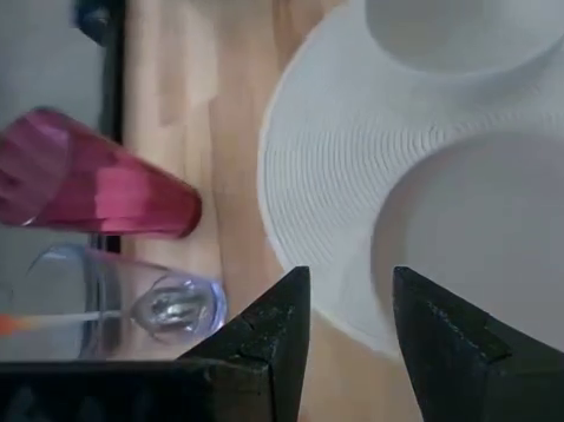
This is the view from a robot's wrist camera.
Locate any dish with one point. Write 'can't see it' for anything that's not in the picture. 526,236
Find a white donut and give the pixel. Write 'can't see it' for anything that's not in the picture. can't see it
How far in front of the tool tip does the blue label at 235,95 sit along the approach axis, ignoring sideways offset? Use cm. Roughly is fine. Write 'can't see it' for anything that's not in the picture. can't see it
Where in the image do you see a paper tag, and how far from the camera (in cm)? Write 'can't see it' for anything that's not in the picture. can't see it
